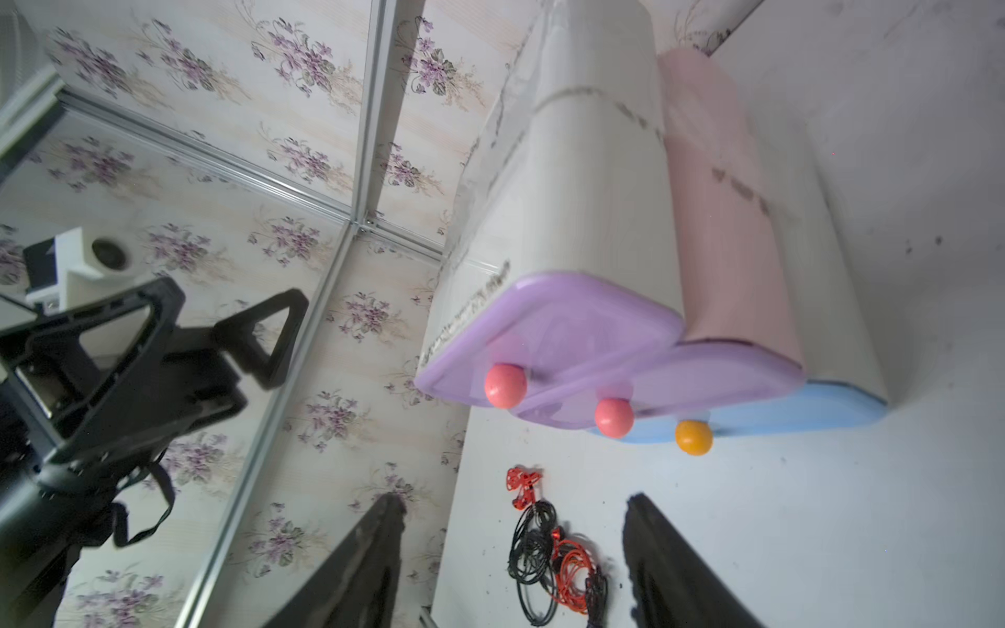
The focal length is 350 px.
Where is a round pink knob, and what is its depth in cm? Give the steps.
Location: (507, 378)
Edges: (485, 384), (526, 388)
Apparent span = sqrt((526 - 485)^2 + (388 - 384)^2) = 41 px
True span ≈ 2.2 cm
Depth = focal length * true span / apparent span = 350 * 2.2 / 41 = 18.8 cm
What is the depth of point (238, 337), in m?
0.287
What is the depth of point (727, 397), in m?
0.176
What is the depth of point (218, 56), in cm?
60.2
